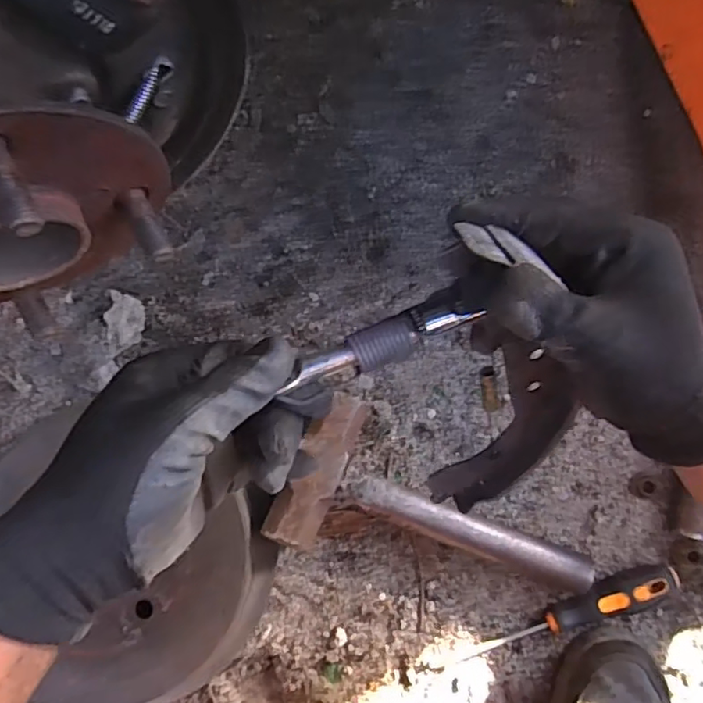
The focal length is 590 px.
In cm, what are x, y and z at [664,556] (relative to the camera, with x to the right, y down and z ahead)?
(27.0, 17.7, 48.9)

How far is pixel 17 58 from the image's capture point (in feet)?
0.798

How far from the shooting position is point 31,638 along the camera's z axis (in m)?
0.227

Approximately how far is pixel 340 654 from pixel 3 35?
18.31 inches

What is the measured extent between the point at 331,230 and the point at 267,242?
58mm

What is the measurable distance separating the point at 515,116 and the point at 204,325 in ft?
1.115

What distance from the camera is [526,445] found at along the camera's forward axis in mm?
327

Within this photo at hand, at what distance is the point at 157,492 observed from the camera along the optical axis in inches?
8.93

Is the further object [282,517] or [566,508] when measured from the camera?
[566,508]

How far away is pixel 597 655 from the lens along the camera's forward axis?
1.500 ft

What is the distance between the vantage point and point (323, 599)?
0.497 m

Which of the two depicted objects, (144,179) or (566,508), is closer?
(144,179)

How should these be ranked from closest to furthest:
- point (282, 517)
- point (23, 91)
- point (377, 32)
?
1. point (23, 91)
2. point (282, 517)
3. point (377, 32)

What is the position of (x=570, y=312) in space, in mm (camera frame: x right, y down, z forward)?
(88, -16, 230)

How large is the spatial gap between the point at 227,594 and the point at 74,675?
129mm

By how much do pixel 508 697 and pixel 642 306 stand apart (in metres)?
0.391

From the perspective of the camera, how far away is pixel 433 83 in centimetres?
54.4

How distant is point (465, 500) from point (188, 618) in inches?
9.57

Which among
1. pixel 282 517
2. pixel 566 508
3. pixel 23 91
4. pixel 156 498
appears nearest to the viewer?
pixel 156 498

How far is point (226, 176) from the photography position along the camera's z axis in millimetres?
547

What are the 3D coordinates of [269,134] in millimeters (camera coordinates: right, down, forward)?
(-73, -197, 550)

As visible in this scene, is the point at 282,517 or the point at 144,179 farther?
the point at 282,517

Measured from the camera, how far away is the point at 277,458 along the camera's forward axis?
0.841ft
